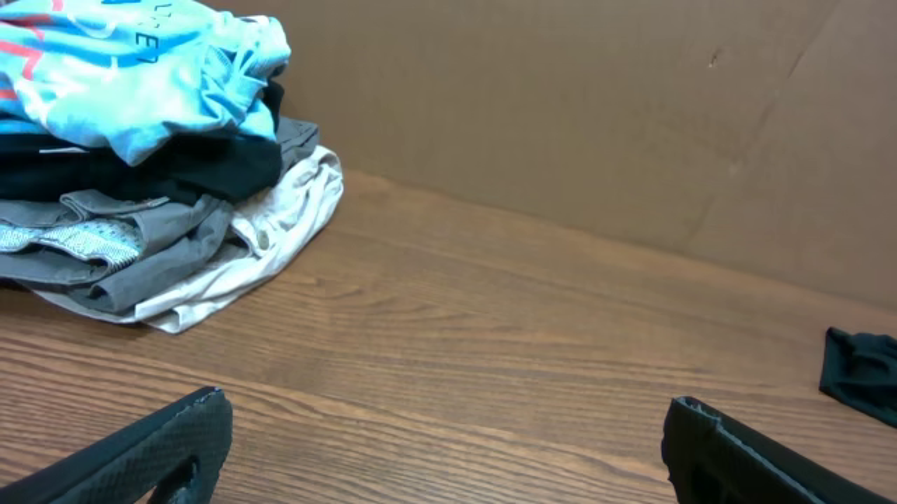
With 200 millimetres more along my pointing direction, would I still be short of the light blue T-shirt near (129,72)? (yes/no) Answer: Yes
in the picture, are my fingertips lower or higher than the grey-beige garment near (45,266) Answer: The fingertips are lower in the picture.
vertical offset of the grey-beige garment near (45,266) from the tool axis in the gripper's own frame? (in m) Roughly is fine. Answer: It's 0.05 metres down in the gripper's frame.
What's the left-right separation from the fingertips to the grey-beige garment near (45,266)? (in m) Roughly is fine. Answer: For the grey-beige garment near (45,266): 0.24 metres left.
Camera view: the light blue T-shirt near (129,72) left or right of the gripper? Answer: Left, as far as I can tell.
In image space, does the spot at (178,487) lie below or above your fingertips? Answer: In the image, the spot at (178,487) is below the fingertips.
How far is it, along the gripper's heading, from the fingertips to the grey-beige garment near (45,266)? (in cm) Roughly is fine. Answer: 17 centimetres from the fingertips.
